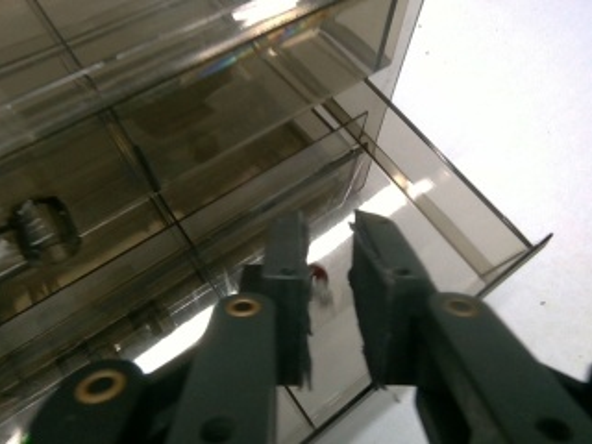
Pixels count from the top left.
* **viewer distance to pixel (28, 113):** 66 millimetres
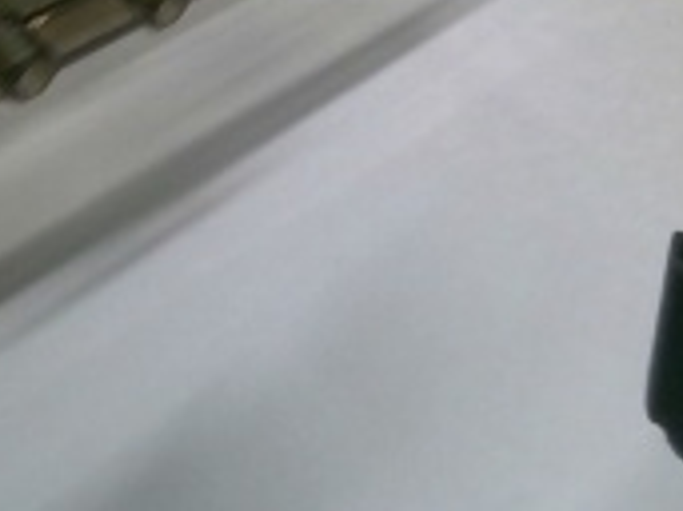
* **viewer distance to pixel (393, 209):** 177 millimetres
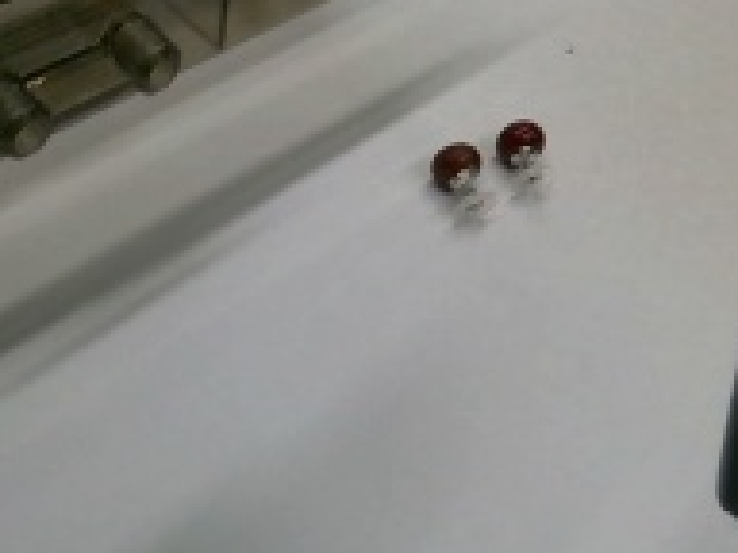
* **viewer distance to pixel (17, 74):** 126 millimetres
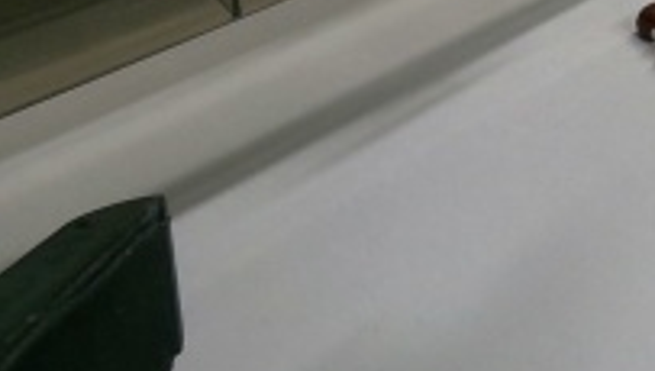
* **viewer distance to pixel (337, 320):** 143 millimetres
